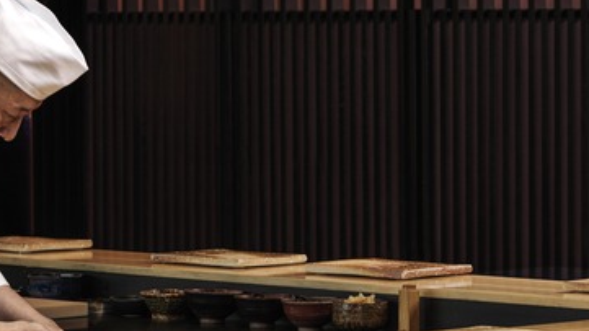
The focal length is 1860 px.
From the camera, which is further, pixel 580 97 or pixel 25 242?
pixel 580 97

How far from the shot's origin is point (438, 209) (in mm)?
7092

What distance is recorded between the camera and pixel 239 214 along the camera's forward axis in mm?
7623

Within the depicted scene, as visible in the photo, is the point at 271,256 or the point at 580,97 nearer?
the point at 271,256

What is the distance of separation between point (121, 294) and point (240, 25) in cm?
294

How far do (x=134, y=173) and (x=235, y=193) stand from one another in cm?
52

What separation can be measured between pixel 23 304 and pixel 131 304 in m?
0.54

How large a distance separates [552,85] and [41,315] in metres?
3.21

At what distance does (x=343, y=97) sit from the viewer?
7.31m

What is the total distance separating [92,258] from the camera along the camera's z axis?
5028 mm

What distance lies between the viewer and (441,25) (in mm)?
7068

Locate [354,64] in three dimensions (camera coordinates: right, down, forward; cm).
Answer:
(24, -39, 728)

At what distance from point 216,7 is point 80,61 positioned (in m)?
4.03

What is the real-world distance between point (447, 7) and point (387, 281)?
2.96 m

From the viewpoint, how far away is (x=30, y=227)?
815cm

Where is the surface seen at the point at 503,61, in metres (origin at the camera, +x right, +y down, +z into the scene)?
(0.77, -0.39, 6.94)

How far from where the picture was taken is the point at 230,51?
25.1ft

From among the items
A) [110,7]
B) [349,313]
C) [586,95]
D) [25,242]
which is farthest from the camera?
[110,7]

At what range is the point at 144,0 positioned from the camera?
7.87 meters

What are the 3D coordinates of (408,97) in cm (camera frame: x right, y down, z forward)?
(43, -26, 711)

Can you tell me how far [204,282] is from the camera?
4.67m

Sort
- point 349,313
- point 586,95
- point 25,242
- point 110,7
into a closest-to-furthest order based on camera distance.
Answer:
point 349,313
point 25,242
point 586,95
point 110,7
